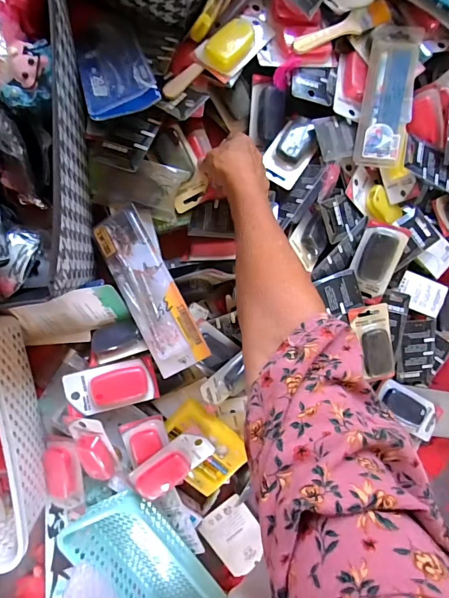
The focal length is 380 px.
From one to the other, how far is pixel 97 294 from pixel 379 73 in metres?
0.451

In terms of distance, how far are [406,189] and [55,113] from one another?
1.472 feet

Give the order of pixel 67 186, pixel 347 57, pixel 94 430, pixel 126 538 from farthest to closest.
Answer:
pixel 126 538
pixel 347 57
pixel 94 430
pixel 67 186

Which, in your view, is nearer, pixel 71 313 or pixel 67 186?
pixel 67 186

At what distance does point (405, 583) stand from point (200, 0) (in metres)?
0.558

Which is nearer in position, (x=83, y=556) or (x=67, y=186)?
(x=67, y=186)

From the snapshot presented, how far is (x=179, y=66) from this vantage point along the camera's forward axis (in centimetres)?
47.1

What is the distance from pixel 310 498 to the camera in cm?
18.3

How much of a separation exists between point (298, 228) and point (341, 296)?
0.112 meters

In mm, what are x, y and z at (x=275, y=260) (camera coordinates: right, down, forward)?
(42, -32, 318)

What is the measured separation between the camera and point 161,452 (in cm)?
48.0

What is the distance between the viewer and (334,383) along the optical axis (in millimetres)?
255

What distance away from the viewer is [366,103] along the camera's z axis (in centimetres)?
49.2

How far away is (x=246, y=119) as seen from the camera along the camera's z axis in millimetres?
518

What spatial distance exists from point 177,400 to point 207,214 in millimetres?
257

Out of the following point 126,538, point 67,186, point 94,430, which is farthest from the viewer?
point 126,538

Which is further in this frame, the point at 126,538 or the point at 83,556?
the point at 126,538

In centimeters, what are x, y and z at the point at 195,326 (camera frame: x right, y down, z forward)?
(-3.5, 3.4, 45.6)

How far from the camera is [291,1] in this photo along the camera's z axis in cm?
46.2

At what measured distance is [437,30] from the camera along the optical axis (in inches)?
20.16

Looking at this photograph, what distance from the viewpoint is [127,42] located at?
435mm

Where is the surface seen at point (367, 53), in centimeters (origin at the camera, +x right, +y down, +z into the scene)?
(18.5, -31.8, 48.9)
